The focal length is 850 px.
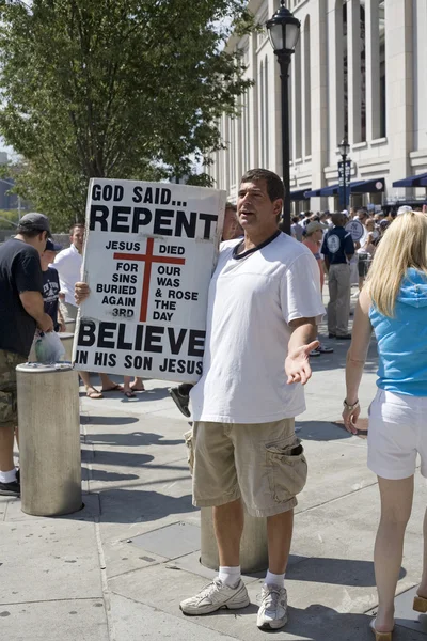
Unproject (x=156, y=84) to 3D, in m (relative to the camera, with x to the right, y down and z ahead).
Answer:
(-1.00, -4.13, 14.93)

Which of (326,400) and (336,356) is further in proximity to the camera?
(336,356)

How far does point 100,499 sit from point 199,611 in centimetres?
210

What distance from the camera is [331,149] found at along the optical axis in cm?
4928

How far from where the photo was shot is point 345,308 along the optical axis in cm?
1388

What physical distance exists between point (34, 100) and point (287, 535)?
12525 mm

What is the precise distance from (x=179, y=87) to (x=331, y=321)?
485cm

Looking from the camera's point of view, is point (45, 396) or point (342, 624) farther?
point (45, 396)

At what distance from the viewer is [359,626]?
392cm

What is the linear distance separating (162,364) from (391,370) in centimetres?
127

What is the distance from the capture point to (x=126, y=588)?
4.42 m

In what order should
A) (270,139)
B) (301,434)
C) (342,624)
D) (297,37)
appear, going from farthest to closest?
(270,139) → (297,37) → (301,434) → (342,624)

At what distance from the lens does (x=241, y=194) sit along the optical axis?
3998 millimetres

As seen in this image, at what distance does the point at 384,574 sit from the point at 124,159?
43.6 feet

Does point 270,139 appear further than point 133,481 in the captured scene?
Yes

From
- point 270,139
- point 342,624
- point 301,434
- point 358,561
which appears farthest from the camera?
point 270,139

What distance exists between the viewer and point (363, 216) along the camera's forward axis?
22.6 metres

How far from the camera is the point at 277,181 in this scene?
3977mm

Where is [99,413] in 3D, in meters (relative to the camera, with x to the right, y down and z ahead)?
(-1.20, 0.99, 8.98)

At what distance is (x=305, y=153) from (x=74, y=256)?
45332 mm

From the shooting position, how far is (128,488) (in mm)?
6289

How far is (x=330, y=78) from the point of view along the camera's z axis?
48.3 metres

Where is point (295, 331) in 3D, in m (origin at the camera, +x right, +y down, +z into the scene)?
(0.36, 0.05, 3.78)
